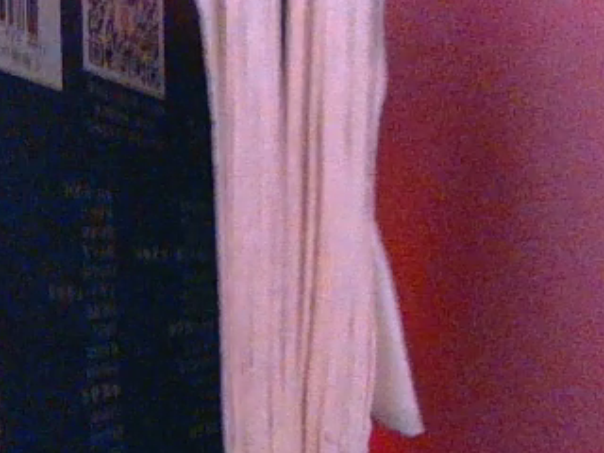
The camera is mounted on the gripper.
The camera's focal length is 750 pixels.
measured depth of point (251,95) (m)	0.06
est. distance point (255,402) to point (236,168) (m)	0.02
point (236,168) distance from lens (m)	0.06
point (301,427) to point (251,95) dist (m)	0.03
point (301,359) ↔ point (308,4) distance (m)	0.03
